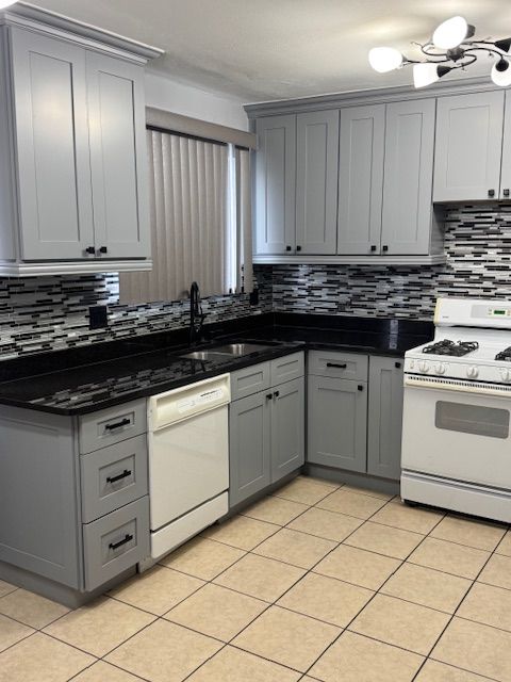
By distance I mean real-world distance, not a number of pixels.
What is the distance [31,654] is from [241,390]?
156cm

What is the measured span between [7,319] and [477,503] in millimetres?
2509

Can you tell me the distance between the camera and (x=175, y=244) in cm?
367

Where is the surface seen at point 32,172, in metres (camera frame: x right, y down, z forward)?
(-0.89, -0.67, 2.62)

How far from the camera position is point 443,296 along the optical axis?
408 centimetres

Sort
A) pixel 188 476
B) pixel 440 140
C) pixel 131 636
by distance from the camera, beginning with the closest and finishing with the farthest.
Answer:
pixel 131 636
pixel 188 476
pixel 440 140

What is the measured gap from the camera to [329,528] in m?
3.39

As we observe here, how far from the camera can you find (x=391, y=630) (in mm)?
2514

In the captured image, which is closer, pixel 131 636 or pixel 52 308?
pixel 131 636

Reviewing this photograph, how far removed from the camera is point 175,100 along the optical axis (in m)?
3.66

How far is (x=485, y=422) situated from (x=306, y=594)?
1.30m

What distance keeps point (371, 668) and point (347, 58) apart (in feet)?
8.76

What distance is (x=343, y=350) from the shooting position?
151 inches

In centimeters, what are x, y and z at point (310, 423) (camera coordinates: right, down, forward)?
(34, 51, 405)

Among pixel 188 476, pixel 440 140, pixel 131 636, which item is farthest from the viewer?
pixel 440 140

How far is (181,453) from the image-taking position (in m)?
3.02

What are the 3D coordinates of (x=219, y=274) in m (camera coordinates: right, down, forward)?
(-0.22, -0.41, 4.06)

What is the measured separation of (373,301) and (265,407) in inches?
47.2

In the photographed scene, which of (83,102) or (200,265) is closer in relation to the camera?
(83,102)

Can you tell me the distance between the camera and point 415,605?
268 cm

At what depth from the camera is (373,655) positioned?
236cm

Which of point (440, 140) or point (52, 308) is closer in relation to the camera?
point (52, 308)

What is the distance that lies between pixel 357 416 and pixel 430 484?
578 millimetres
